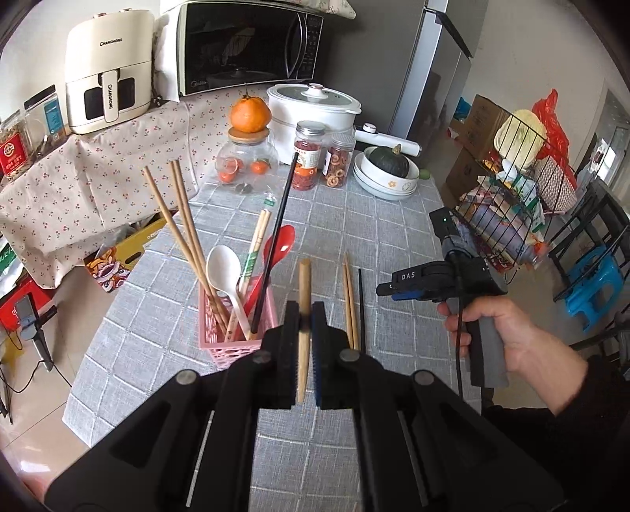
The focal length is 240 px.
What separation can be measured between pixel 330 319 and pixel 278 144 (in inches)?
16.26

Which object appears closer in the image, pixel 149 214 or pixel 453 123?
pixel 149 214

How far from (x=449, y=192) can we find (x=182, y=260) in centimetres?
140.1

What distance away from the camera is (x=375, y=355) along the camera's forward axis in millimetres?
307

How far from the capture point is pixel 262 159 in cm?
47.0

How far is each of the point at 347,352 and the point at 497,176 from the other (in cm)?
67.1

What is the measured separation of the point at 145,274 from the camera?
1.076 feet

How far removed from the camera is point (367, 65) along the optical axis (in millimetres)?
659

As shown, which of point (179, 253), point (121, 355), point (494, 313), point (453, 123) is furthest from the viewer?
point (453, 123)

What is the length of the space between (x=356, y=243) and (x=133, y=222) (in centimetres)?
55.4

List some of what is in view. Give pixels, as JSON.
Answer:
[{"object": "pink basket", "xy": [220, 338]}]

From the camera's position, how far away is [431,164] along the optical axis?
4.635 ft

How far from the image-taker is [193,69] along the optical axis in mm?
396

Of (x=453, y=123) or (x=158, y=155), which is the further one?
(x=453, y=123)

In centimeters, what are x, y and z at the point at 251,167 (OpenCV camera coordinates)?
(-10.8, -16.7, 47.5)

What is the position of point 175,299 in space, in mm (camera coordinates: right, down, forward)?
(-188, 75, 314)

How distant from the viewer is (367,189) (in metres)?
0.551

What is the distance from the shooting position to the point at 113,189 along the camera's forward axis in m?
0.448
